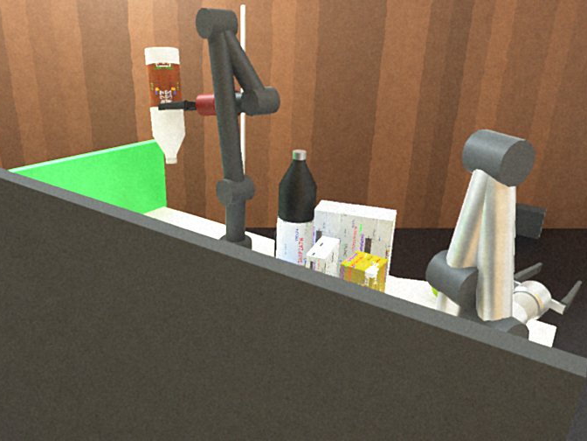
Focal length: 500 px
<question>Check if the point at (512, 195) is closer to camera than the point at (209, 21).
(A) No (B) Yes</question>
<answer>B</answer>
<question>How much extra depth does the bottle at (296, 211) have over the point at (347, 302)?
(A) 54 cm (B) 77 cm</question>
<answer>B</answer>
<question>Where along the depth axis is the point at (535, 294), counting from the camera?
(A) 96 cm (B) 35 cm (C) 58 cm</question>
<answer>A</answer>
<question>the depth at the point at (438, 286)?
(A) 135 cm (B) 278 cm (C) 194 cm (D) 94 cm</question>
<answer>D</answer>
